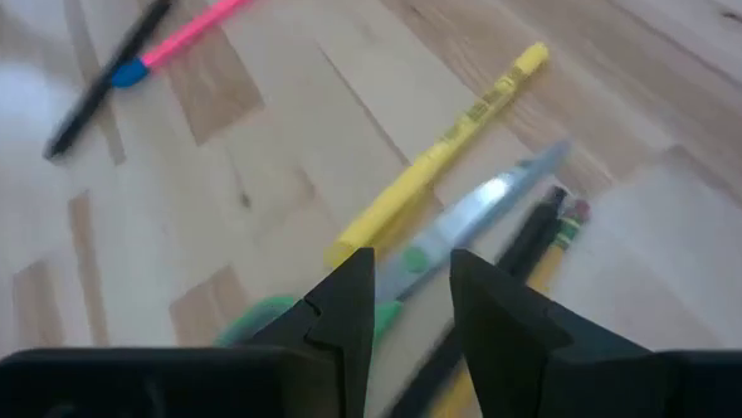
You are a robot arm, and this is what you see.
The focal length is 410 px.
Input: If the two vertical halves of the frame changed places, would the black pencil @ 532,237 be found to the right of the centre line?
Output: No
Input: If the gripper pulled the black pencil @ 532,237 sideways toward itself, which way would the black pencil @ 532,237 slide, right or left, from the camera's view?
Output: Left
